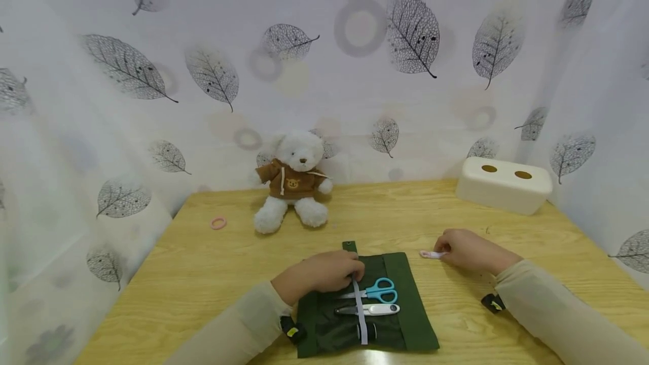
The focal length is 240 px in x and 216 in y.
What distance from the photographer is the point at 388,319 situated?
1.364 ft

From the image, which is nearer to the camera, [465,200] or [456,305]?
[456,305]

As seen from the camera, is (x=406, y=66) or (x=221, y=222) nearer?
(x=406, y=66)

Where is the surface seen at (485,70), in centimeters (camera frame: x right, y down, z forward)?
(33.9, -26.2, 50.7)

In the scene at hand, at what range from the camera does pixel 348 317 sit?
420 mm

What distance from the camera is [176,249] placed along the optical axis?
1.903 ft

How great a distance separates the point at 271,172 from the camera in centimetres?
59.8

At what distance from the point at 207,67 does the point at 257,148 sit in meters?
0.23

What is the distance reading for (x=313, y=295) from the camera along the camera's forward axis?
18.02 inches

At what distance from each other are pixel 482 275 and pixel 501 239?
0.392 feet

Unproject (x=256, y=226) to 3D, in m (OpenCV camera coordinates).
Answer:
(-0.161, 0.116, 0.566)

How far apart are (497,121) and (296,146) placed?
50.0cm

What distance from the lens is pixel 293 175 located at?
602mm

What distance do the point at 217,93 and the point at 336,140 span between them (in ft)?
1.03

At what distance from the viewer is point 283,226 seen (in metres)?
0.61

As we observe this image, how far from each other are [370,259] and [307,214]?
0.18 m

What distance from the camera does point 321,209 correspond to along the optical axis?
1.891 feet

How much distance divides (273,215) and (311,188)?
0.414 feet

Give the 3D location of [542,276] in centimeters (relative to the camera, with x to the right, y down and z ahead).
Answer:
(30.8, 14.8, 34.0)

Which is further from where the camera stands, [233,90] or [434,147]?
[434,147]

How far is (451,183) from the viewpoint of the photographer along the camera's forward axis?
69.7cm

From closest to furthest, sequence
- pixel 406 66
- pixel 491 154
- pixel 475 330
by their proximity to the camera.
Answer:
pixel 475 330 → pixel 406 66 → pixel 491 154

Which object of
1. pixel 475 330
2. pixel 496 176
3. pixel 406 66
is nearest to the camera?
pixel 475 330
